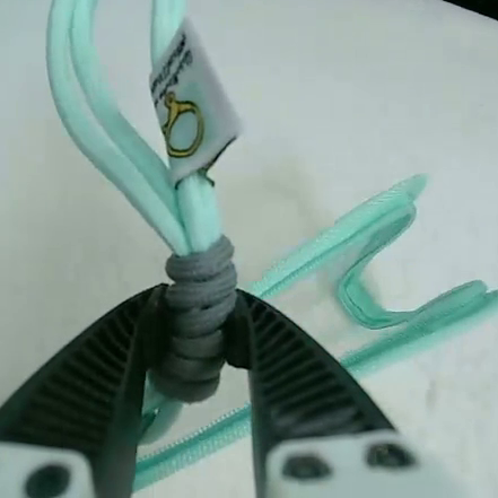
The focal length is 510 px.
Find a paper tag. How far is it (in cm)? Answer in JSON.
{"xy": [199, 120], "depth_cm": 11.4}
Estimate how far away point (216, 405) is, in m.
0.264
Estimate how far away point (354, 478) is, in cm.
7.4
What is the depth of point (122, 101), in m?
0.339
